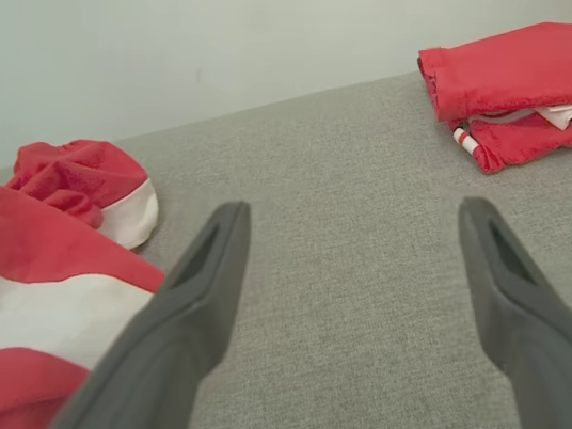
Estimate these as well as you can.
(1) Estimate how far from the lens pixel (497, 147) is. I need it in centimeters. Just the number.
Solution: 28.4
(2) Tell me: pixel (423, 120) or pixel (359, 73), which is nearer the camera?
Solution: pixel (423, 120)
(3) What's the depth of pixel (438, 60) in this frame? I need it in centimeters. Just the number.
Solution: 38.4
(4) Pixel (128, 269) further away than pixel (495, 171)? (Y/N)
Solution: N.
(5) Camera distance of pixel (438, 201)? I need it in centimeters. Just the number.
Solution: 27.6
